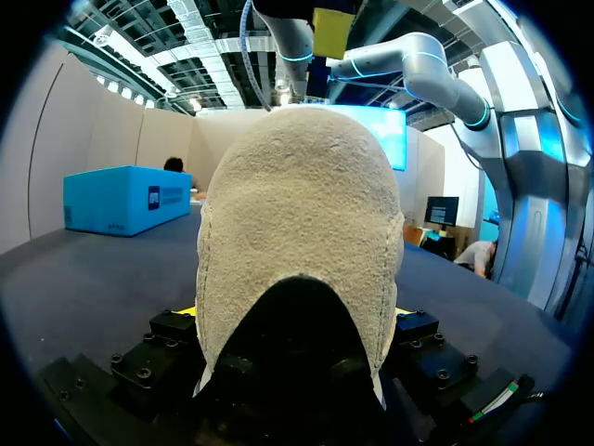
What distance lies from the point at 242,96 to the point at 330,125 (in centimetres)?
534.4

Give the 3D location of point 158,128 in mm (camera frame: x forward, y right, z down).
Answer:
(1770, -1707, -1230)

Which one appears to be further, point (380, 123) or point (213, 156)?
point (213, 156)

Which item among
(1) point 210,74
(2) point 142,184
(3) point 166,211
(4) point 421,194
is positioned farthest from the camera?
(1) point 210,74

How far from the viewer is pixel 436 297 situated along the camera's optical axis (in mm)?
176

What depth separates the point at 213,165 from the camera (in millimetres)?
2224

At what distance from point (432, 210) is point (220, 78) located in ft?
15.372

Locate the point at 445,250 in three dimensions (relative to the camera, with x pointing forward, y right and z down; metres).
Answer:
(1.881, 1.830, 0.279)

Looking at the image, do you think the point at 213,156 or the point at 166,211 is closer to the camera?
the point at 166,211

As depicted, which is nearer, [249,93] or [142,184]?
[142,184]

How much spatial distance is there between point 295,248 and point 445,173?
3.514 meters

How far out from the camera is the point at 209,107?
4284 millimetres

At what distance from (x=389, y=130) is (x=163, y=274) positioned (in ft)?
6.796

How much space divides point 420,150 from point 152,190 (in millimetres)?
2880

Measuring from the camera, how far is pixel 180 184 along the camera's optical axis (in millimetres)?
530

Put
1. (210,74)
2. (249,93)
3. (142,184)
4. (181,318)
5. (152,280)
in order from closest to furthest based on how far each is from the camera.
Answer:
(181,318) < (152,280) < (142,184) < (210,74) < (249,93)

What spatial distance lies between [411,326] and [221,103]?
579.3cm

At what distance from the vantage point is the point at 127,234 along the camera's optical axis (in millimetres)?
284

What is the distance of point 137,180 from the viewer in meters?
0.298

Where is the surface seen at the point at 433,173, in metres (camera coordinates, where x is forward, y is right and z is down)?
(2.291, 2.042, -0.800)

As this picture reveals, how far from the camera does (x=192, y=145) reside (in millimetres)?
2163

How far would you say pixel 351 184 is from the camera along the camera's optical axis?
0.168 feet

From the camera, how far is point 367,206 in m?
0.052
